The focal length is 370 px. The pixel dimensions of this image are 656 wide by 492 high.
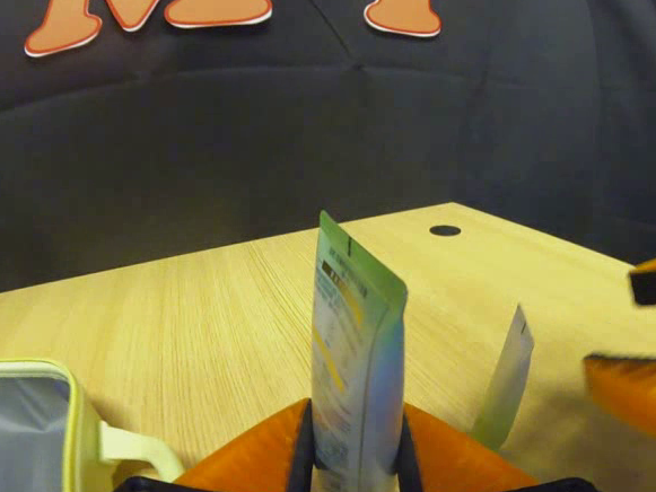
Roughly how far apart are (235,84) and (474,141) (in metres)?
0.51

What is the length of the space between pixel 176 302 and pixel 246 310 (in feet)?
0.35

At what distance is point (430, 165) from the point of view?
2.304 feet

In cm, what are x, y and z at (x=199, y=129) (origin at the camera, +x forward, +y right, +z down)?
(51.2, -20.3, -20.5)

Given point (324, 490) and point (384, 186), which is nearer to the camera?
point (324, 490)

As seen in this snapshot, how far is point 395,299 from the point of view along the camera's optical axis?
0.09 meters

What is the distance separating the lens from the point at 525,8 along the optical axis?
0.56 m

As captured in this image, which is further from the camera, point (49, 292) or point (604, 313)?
point (49, 292)

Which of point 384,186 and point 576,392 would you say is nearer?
point 576,392

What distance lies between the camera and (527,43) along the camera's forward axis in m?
0.62

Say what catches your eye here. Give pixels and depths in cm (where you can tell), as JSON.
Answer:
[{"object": "suitcase", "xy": [8, 446]}, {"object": "big tube", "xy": [356, 367], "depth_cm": 10.0}]

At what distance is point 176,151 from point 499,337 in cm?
52.8

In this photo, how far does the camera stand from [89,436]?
0.553ft

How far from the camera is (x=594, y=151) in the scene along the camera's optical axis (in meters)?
0.75

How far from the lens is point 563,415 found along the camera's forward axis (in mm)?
206

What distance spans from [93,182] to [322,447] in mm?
566

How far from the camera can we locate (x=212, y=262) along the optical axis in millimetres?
558

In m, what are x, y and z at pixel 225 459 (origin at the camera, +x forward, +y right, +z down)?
(0.093, -0.034, 0.077)
